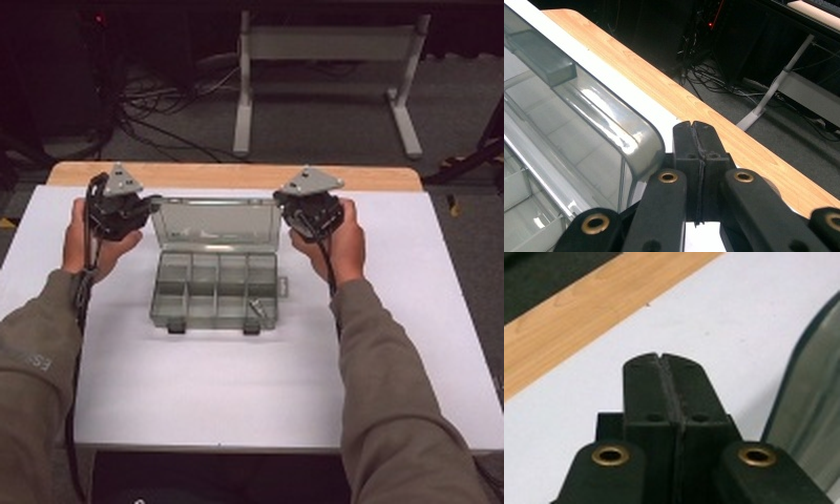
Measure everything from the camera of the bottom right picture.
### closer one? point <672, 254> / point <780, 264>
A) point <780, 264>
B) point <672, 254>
A)

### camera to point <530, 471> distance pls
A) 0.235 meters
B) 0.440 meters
A)

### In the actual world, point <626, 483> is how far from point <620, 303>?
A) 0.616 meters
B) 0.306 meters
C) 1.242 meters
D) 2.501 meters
B)

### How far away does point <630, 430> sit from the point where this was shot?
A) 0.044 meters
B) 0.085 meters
B)

